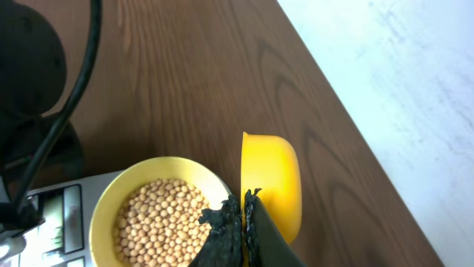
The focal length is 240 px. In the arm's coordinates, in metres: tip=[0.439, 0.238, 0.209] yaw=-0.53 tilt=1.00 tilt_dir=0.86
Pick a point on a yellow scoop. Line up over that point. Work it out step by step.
Yellow scoop: pixel (269, 169)
Spot straight below the gripper: (188, 253)
Offset right in the image ≈ 0.016 m
Offset up in the image ≈ 0.023 m
Image right, in the arm's axes = (cos(yaw), sin(yaw)) = (cos(-0.53), sin(-0.53)) = (0.863, -0.506)
Image up, in the arm's axes = (-sin(yaw), cos(yaw)) = (0.506, 0.863)
Move = offset right * image right + offset up * image up = 0.016 * (0.863, -0.506) + 0.023 * (0.506, 0.863) = (0.025, 0.012) m
New position = tip + move = (0.439, 0.238) + (0.025, 0.012) = (0.464, 0.250) m
Length of the move = sqrt(0.025^2 + 0.012^2) = 0.028 m
Lined up to begin with (within 0.02 m)? 0.028 >= 0.02, so no
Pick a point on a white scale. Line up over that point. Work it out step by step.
White scale: pixel (56, 248)
Spot straight below the gripper: (188, 253)
Offset right in the image ≈ -0.122 m
Offset up in the image ≈ 0.003 m
Image right, in the arm's axes = (cos(yaw), sin(yaw)) = (cos(-0.53), sin(-0.53)) = (0.863, -0.506)
Image up, in the arm's axes = (-sin(yaw), cos(yaw)) = (0.506, 0.863)
Move = offset right * image right + offset up * image up = -0.122 * (0.863, -0.506) + 0.003 * (0.506, 0.863) = (-0.104, 0.064) m
New position = tip + move = (0.439, 0.238) + (-0.104, 0.064) = (0.335, 0.302) m
Length of the move = sqrt((-0.104)^2 + 0.064^2) = 0.122 m
Lined up to begin with (within 0.02 m)? 0.122 >= 0.02, so no
